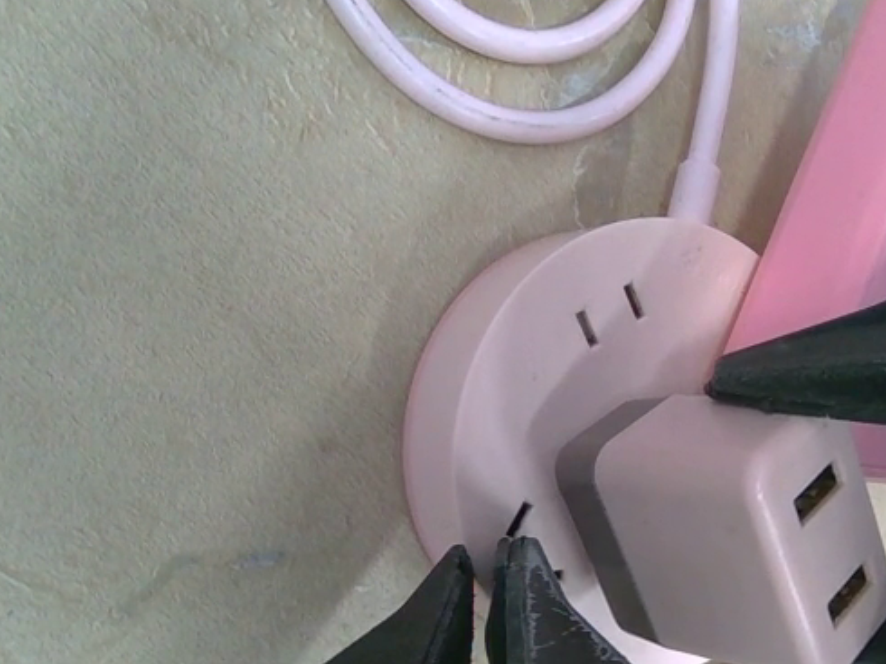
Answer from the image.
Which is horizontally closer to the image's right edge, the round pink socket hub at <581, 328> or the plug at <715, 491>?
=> the plug
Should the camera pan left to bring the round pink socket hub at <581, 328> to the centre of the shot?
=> no
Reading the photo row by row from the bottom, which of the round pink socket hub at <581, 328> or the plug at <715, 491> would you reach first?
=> the plug
